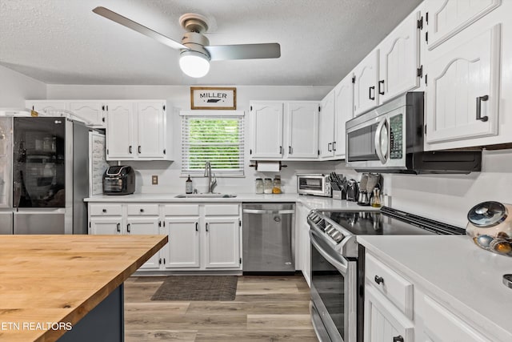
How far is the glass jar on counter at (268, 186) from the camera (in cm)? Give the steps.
Edges: (267, 177), (268, 193)
Physical size: about 21.9 cm
Size in pixels = sqrt((268 - 267)^2 + (193 - 177)^2) = 16 px
Focal length: about 270 px
Depth = focal length * physical size / size in pixels = 270 * 21.9 / 16 = 369.6 cm
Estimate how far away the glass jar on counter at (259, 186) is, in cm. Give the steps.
Edges: (259, 177), (259, 193)
Physical size: about 22.0 cm
Size in pixels = 193 - 177 = 16 px
Depth = focal length * physical size / size in pixels = 270 * 22.0 / 16 = 371.2 cm
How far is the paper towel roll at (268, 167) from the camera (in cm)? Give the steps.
Edges: (255, 166), (280, 167)
Physical size: about 33.9 cm
Size in pixels = sqrt((280 - 255)^2 + (167 - 166)^2) = 25 px
Depth = focal length * physical size / size in pixels = 270 * 33.9 / 25 = 366.1 cm
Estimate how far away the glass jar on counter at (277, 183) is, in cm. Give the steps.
Edges: (276, 175), (277, 194)
Physical size: about 25.5 cm
Size in pixels = sqrt((277 - 276)^2 + (194 - 175)^2) = 19 px
Depth = focal length * physical size / size in pixels = 270 * 25.5 / 19 = 362.4 cm
